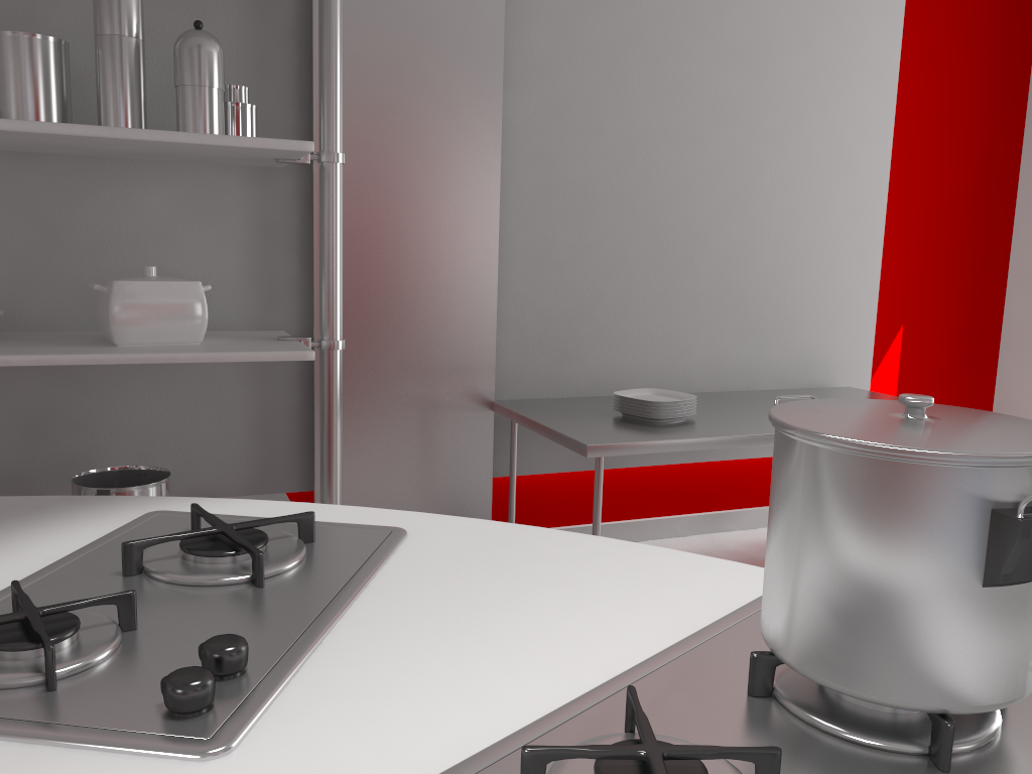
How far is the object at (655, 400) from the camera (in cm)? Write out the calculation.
Opposite edges: (614, 398), (696, 401)
Real span ≈ 25.7 cm
Apparent span = √((696 - 614)² + (401 - 398)²) = 82 px
Focal length ≈ 890 px
Depth = focal length · real span / apparent span = 890 · 25.7 / 82 = 278.9 cm
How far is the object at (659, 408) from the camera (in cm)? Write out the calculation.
Opposite edges: (614, 409), (695, 404)
Real span ≈ 25.4 cm
Apparent span = √((695 - 614)² + (409 - 404)²) = 81 px
Depth = focal length · real span / apparent span = 890 · 25.4 / 81 = 279.1 cm
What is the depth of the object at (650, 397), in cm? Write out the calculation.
Opposite edges: (614, 392), (696, 398)
Real span ≈ 25.9 cm
Apparent span = √((696 - 614)² + (398 - 392)²) = 82 px
Depth = focal length · real span / apparent span = 890 · 25.9 / 82 = 281.1 cm
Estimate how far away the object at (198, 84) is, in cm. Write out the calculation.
Opposite edges: (197, 20), (201, 133)
Real span ≈ 27.3 cm
Apparent span = √((201 - 197)² + (133 - 20)²) = 113 px
Depth = focal length · real span / apparent span = 890 · 27.3 / 113 = 215.0 cm
